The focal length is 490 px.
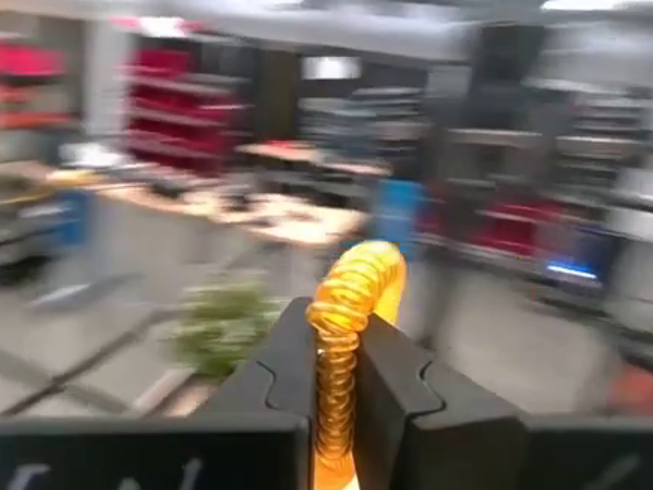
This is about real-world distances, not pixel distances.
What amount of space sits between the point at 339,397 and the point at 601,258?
4.33m

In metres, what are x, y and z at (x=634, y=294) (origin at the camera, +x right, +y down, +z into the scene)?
(2.335, 0.376, 3.894)

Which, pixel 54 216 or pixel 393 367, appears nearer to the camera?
pixel 393 367

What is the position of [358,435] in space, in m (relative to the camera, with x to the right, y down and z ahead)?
(0.005, 0.032, 0.083)

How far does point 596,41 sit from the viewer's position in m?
3.97

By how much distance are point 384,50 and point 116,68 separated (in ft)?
7.08

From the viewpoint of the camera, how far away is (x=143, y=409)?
0.72 metres

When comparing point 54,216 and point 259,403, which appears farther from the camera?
point 54,216

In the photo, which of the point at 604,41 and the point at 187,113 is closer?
the point at 187,113

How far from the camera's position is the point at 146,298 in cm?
297.9

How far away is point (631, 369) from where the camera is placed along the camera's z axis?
2391mm

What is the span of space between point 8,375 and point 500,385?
2498 mm

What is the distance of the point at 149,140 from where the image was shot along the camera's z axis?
3.44m

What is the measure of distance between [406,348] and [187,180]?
2.51 metres

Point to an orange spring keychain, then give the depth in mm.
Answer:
(348, 325), 87 mm

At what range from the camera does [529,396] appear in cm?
272.6

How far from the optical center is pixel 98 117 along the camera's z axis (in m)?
3.50

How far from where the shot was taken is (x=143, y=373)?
7.359ft
